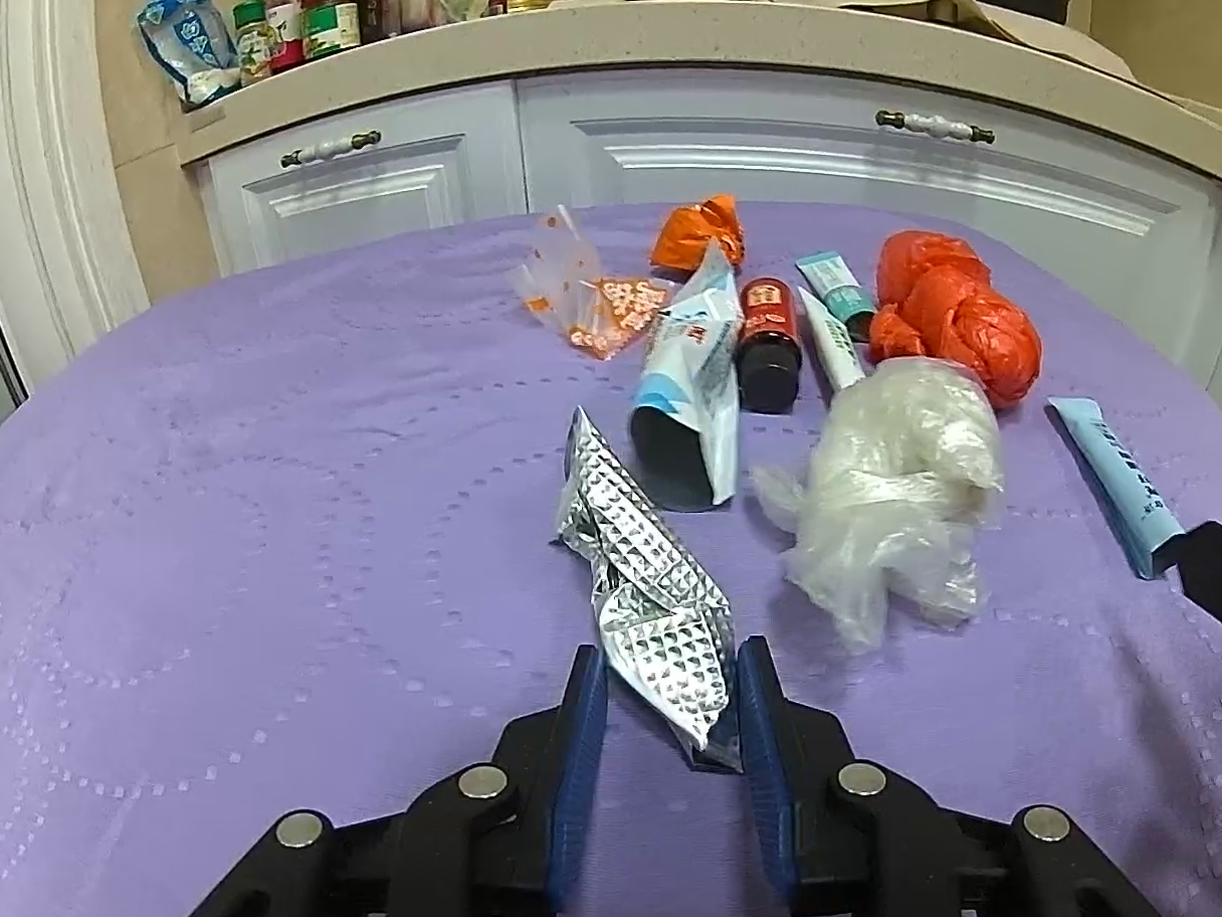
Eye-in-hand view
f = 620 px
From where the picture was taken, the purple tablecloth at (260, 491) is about 0.18 m away.
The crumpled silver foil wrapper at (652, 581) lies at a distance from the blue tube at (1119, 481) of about 0.15 m.
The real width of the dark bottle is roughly 0.02 m.
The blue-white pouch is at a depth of 0.17 m.
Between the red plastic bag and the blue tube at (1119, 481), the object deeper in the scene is the red plastic bag.
